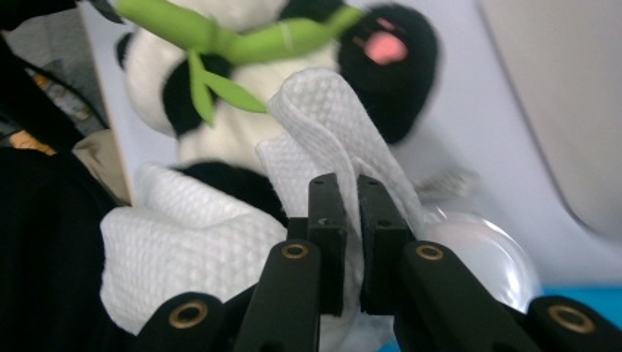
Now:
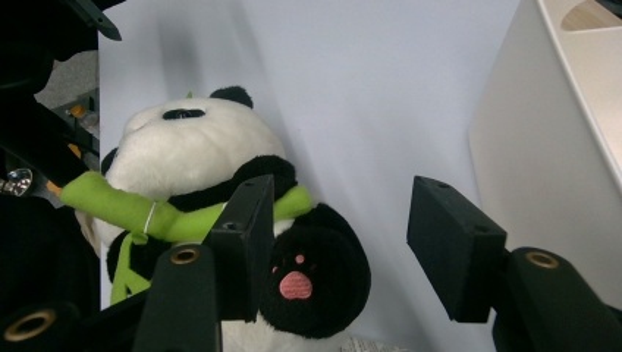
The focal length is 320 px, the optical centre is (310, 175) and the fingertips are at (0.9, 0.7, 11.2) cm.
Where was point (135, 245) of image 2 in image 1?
[203, 55]
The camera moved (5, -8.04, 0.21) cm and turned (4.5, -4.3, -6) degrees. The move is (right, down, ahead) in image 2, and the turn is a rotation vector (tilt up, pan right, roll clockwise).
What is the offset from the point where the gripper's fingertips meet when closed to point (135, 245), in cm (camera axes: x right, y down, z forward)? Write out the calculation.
In image 1: (203, 55)
Lens distortion: small
Corrected for the turn = (203, 55) rotated by (-4.5, 4.3, 6) degrees = (243, 76)
Shift in y = 76 − 245 = -169 px
Pixels from centre = 76 − 175 = -99 px
Depth = (focal length × move down − pixels from centre × move ahead) / shift = (320 × (-8.04) − (-99) × 0.21) / (-169) = (-2572.8 − (-20.79)) / (-169) = -2552.01 / (-169) = 15.1 cm
Right of the camera = (x − centre x) × depth / focal length = (135 − 310) × 15.1 / 320 = -8.3 cm
Down from the camera = (y − centre y) × depth / focal length = (245 − 175) × 15.1 / 320 = 3.3 cm
Offset = (right, down, depth) − fingertips = (-8.3, 3.3, 15.1) − (0.9, 0.7, 11.2) = (-9.2, 2.6, 3.9) cm
Between the fingers? no
